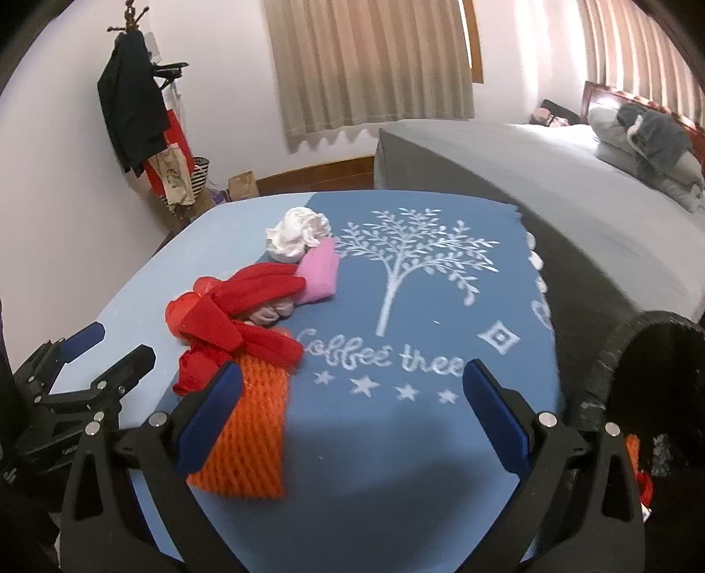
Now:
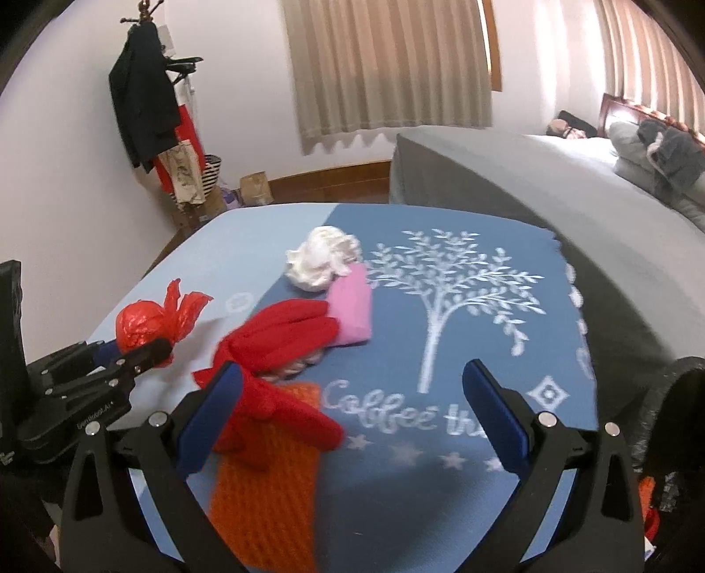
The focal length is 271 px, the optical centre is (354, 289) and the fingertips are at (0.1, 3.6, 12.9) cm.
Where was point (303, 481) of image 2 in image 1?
[274, 409]
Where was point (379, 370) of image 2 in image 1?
[342, 320]
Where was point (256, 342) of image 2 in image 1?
[232, 290]
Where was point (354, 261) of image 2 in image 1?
[325, 236]
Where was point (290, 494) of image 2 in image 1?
[262, 421]
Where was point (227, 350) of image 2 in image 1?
[208, 300]
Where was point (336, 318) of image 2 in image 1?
[304, 277]
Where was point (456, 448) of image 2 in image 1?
[410, 382]
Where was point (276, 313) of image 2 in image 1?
[251, 271]
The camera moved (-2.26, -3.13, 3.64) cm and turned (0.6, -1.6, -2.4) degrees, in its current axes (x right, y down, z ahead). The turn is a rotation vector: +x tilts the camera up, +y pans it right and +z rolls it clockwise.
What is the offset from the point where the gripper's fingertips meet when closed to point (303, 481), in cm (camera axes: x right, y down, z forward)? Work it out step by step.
In image 1: (274, 409)
Lens distortion: too large to triangulate
Depth ≈ 12.2 cm
Right of the camera ≈ -2.8 cm
Down from the camera ≈ 10.8 cm
Offset = (right, down, depth) - fingertips = (-2.8, 10.8, 12.2) - (0.1, 3.6, 12.9) = (-2.9, 7.2, -0.7) cm
If I closed now, would that point be between the fingertips? no
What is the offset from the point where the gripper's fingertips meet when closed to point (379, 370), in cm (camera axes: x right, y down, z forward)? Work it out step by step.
In image 1: (342, 320)
Lens distortion: too large to triangulate
Depth ≈ 18.9 cm
Right of the camera ≈ 1.8 cm
Down from the camera ≈ 5.9 cm
Offset = (right, down, depth) - fingertips = (1.8, 5.9, 18.9) - (0.1, 3.6, 12.9) = (1.7, 2.3, 6.0) cm
If I closed now, would that point be between the fingertips? no
